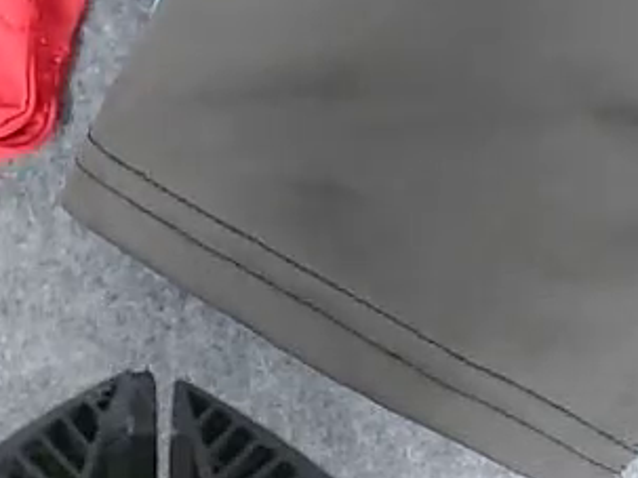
What's the camera's distance to the point at (390, 373)?
A) 28.8 inches
B) 52.5 inches
C) 8.7 inches
D) 15.8 inches
Answer: C
For my depth test, please say which of the point at (135, 470) and the point at (531, 140) is the farther object.
A) the point at (135, 470)
B) the point at (531, 140)
Answer: B
Which has the larger distance to the camera, the point at (207, 424) or the point at (567, 359)?
A) the point at (567, 359)
B) the point at (207, 424)
Answer: A
From the camera, how far is the point at (312, 323)?
A) 5.9 inches
B) 8.7 inches
Answer: B
